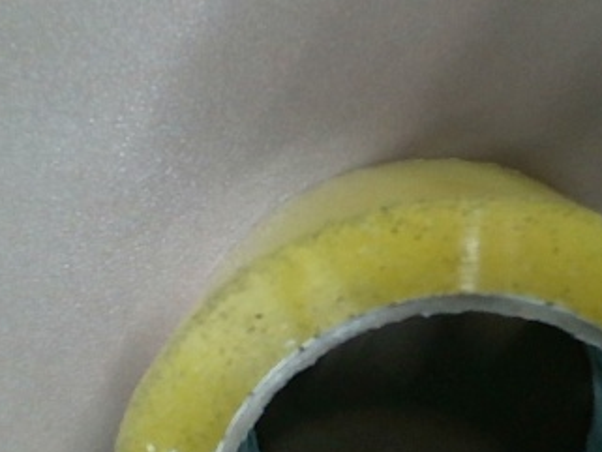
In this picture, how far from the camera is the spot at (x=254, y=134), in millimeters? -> 148 mm
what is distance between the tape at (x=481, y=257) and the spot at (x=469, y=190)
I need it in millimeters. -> 11 mm
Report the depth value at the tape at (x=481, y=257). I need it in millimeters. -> 102 mm
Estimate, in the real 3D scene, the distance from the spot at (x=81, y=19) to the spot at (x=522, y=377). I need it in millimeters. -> 118 mm
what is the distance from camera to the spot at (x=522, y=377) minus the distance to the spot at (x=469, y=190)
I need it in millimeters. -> 48 mm
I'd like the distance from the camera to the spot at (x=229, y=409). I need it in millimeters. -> 106 mm
